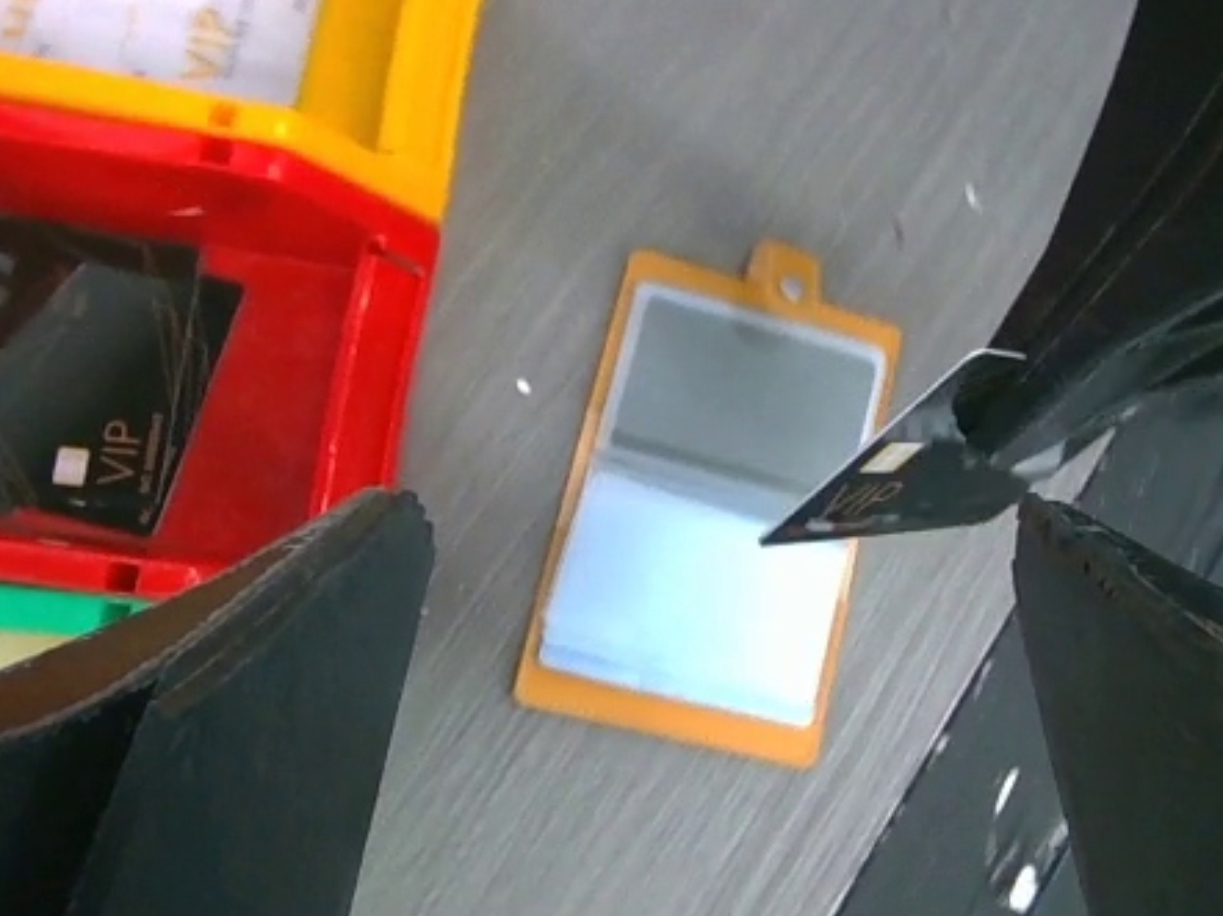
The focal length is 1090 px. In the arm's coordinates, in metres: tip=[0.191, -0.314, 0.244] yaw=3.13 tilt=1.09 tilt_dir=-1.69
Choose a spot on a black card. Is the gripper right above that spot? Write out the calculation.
Black card: pixel (34, 363)
Spot straight below the gripper: (585, 563)
Gap right in the image ≈ -0.172 m
Gap up in the image ≈ 0.060 m
Image right, in the arm's axes = (cos(yaw), sin(yaw)) = (cos(3.13), sin(3.13)) = (-1.000, 0.012)
Image up, in the arm's axes = (-sin(yaw), cos(yaw)) = (-0.012, -1.000)
Move = gap right * image right + gap up * image up = -0.172 * (-1.000, 0.012) + 0.060 * (-0.012, -1.000) = (0.171, -0.062) m
New position = tip + move = (0.191, -0.314) + (0.171, -0.062) = (0.362, -0.376) m
Distance to move = sqrt(0.171^2 + (-0.062)^2) = 0.182 m
Lined up (within 0.02 m)? 0.182 >= 0.02, so no
